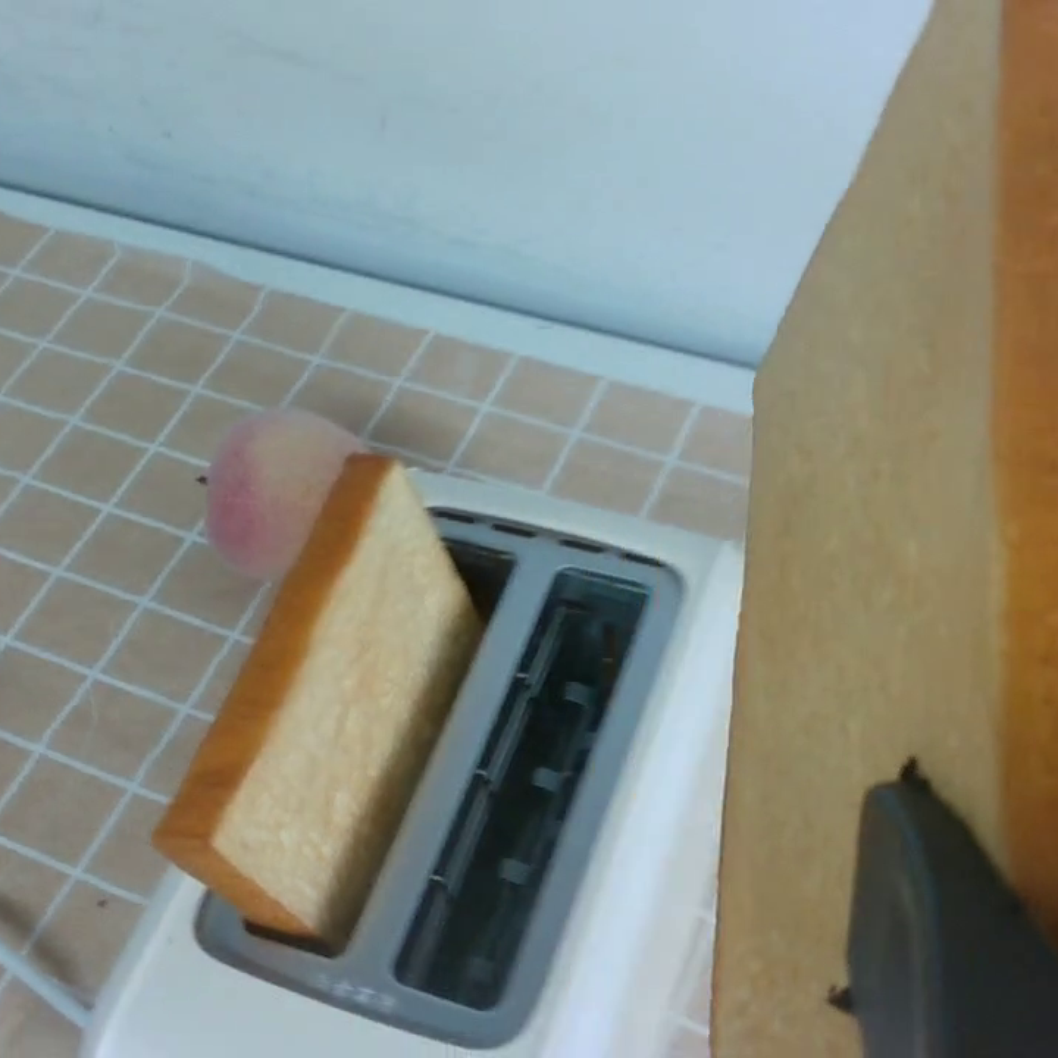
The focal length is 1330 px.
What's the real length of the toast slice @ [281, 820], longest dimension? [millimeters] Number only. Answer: 108
